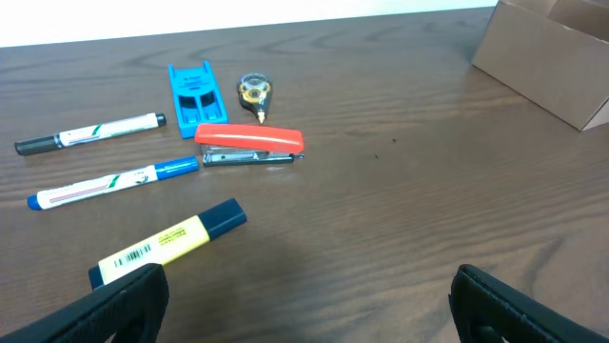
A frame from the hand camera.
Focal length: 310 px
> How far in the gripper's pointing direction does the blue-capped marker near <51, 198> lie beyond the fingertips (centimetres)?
Looks like 15.2 cm.
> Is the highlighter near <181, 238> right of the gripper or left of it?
Left, no doubt.
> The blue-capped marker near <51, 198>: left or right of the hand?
Hmm, left.
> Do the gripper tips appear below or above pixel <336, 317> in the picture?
The gripper tips appear above pixel <336, 317> in the picture.
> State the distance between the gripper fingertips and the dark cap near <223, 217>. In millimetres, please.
About 171 mm from the dark cap near <223, 217>.
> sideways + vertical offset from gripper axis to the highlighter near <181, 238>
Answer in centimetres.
Aligning the claw with the highlighter near <181, 238> in the gripper's frame takes 9.6 cm to the left and 7.8 cm down.
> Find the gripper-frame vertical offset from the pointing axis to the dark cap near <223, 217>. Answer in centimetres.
In the tool frame, the vertical correction needed to align with the dark cap near <223, 217> is 7.3 cm down.
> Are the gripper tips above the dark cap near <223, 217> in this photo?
No.
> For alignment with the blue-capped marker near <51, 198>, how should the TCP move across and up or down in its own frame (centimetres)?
Move 21.7 cm to the left and 6.3 cm down.
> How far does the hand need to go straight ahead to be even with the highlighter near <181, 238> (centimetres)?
I'd say 11.9 cm.
